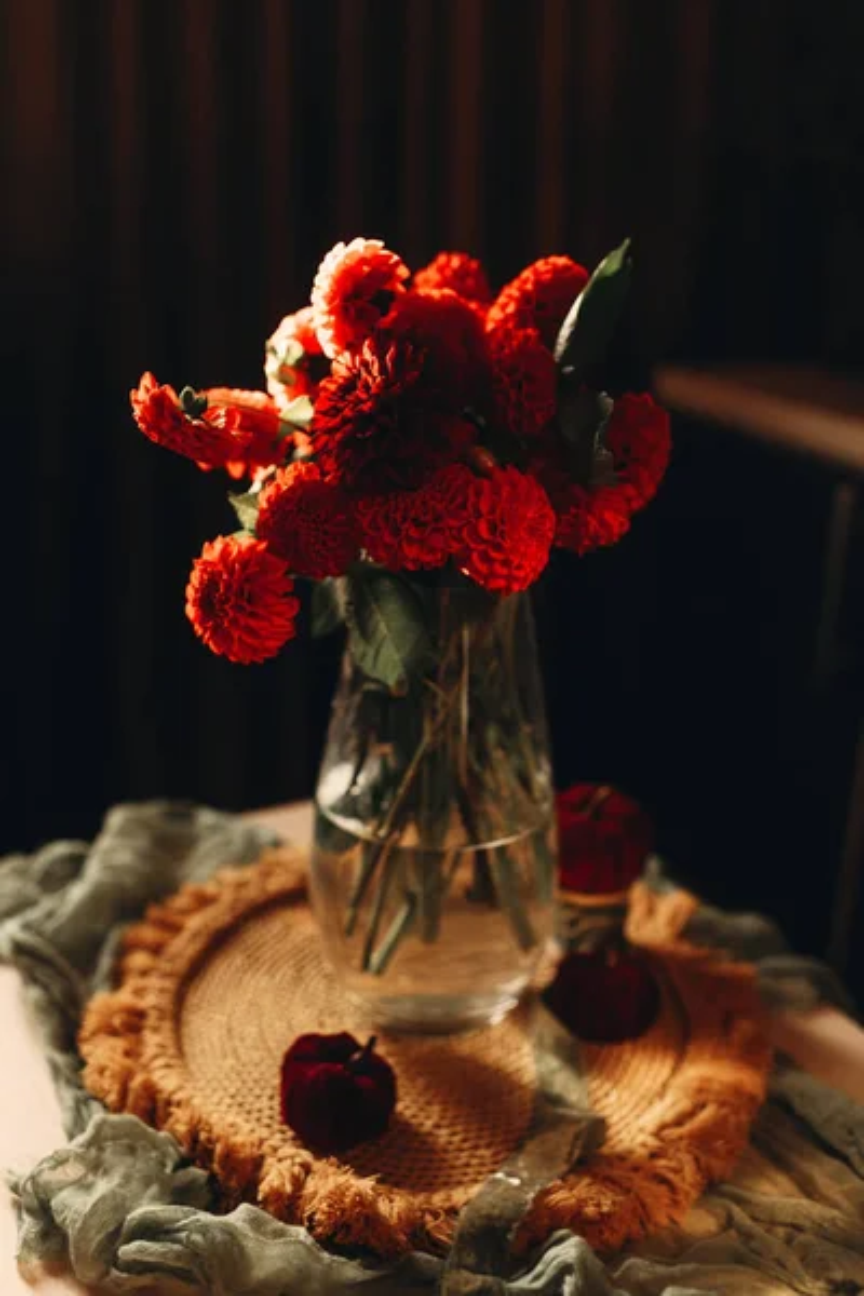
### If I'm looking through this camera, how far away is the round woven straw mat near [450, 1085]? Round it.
Approximately 4 ft.

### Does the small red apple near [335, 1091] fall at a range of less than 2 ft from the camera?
No.

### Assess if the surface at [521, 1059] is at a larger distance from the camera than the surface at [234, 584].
Yes.

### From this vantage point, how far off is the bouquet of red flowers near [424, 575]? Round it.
I'd say 4 ft.

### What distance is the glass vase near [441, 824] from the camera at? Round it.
Its depth is about 4 ft.

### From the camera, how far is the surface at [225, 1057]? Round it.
The depth is 4 ft.

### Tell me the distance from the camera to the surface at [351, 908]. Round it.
The depth is 4 ft.

